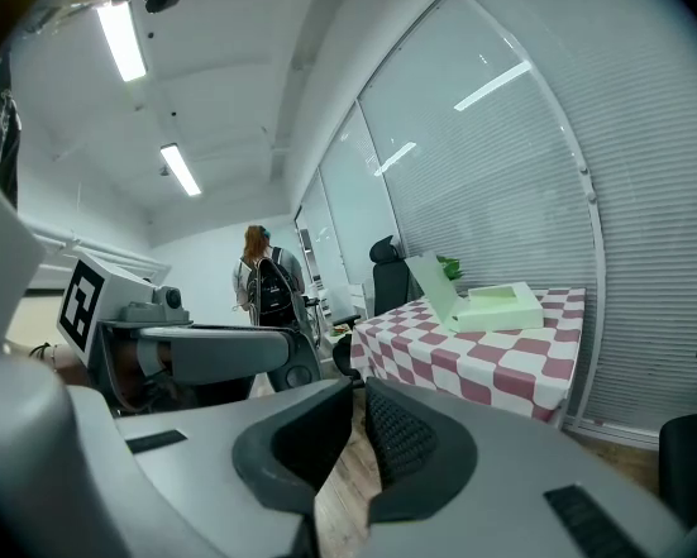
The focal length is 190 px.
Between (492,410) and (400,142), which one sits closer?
(492,410)

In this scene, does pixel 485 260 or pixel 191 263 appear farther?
pixel 191 263

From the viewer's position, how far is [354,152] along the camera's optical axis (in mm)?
1516

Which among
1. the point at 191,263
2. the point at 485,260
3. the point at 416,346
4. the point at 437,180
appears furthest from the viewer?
the point at 191,263

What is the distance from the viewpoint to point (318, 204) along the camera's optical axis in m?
2.570

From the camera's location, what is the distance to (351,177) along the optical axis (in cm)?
168.7

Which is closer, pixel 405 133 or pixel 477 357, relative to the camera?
pixel 477 357

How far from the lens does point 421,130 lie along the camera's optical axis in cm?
91.6

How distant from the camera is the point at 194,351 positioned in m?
0.093

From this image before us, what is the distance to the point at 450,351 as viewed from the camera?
17.56 inches

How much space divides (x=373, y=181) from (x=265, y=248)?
3.272 ft

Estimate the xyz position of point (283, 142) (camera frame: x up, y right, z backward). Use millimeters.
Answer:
(2326, -1112, -2792)

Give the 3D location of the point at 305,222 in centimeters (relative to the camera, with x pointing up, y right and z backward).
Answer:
(102.8, -77.9, -334.5)

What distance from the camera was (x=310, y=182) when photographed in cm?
258.9

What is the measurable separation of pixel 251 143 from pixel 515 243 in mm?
3608

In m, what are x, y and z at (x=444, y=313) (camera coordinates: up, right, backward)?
(-0.115, 0.325, -0.596)

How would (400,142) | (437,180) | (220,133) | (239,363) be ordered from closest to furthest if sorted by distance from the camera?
(239,363) → (437,180) → (400,142) → (220,133)

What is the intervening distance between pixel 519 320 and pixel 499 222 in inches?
22.08

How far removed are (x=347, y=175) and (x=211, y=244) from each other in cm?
319.5

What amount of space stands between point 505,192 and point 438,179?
38.7 cm

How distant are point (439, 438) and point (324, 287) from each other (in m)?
3.333

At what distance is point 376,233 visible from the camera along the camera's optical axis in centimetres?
159.2

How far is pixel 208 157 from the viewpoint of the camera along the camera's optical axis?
7.946 feet
